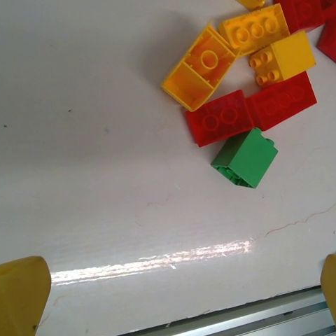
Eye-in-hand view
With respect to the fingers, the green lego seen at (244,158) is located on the right.
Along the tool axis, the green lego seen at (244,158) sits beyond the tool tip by 0.130m.
